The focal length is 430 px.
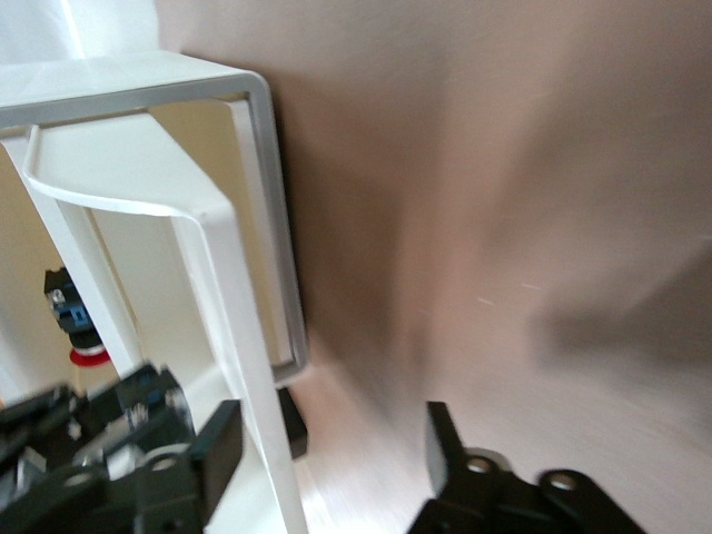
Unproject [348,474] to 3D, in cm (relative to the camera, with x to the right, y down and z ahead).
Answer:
(-1.1, 20.1, 42.5)

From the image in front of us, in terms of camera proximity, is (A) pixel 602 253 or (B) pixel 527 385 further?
(B) pixel 527 385

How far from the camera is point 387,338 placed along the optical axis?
26.4cm

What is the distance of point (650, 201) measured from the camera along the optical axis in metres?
0.11

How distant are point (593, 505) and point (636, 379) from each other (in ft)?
0.15

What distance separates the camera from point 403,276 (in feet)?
0.74

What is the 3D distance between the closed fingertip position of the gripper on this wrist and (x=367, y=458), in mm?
218

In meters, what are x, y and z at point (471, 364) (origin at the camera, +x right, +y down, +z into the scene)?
(0.051, 0.042, 0.196)

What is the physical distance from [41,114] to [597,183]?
0.28 metres

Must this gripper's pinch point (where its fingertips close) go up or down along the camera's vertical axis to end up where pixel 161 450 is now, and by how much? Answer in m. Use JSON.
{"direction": "down", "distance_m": 0.022}

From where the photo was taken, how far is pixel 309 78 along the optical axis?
25.6cm

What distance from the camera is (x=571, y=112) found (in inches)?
4.76

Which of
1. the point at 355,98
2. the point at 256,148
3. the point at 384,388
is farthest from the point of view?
the point at 256,148

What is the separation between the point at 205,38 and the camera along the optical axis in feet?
1.42

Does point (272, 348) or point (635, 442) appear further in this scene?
point (272, 348)

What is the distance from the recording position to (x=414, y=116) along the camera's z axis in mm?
182

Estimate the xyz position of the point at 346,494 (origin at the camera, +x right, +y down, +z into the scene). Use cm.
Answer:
(-1.4, 23.7, 45.7)

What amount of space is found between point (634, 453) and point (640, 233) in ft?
0.23

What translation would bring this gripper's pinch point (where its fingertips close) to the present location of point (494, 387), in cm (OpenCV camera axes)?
(6.9, -1.2, 2.2)

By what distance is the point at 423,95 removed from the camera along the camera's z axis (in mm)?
173

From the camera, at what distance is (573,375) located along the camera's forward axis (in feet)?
0.48

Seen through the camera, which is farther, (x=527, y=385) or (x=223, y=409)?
(x=527, y=385)

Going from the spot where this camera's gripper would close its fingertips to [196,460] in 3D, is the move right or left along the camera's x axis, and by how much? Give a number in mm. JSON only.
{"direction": "left", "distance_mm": 35}

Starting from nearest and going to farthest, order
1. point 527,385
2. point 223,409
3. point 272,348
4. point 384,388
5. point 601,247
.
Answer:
point 601,247
point 223,409
point 527,385
point 384,388
point 272,348

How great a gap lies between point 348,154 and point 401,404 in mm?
156

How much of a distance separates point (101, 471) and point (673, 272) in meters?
0.15

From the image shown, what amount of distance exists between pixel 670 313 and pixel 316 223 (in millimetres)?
235
